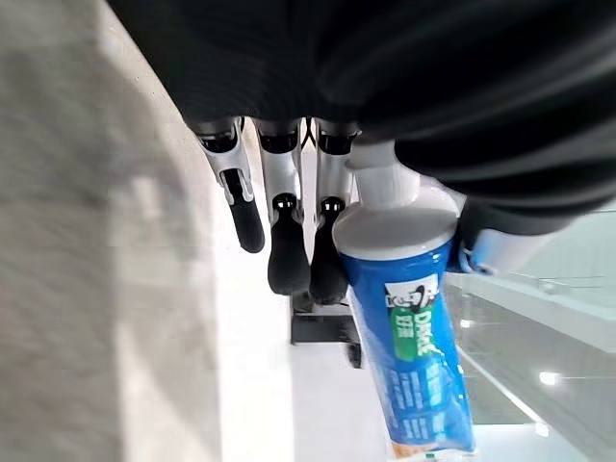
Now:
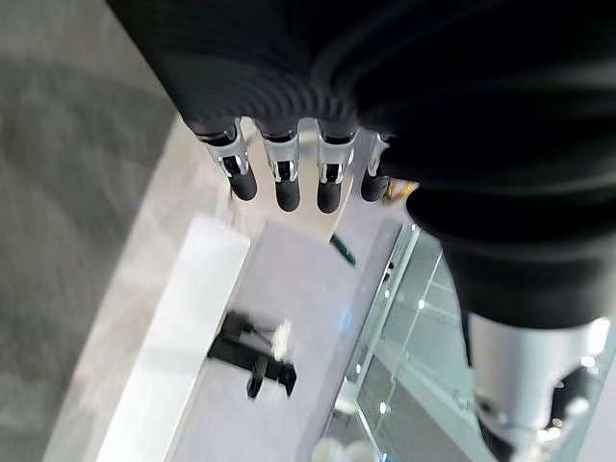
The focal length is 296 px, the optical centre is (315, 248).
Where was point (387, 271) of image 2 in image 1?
hidden
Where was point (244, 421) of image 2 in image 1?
[361, 399]
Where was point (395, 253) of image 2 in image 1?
hidden
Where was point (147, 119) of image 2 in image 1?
[72, 48]
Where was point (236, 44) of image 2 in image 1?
on the gripper
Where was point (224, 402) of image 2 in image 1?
[333, 388]
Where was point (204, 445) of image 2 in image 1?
[331, 434]
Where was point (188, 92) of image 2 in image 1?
on the gripper
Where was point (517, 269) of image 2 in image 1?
on the gripper
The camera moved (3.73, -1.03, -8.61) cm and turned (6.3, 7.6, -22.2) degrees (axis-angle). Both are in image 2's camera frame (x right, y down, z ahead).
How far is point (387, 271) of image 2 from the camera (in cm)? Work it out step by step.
In image 1: hidden, so can't triangulate
Estimated depth ~ 68.2 cm
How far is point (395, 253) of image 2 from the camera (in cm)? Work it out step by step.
In image 1: hidden, so can't triangulate
Estimated depth ~ 68.1 cm
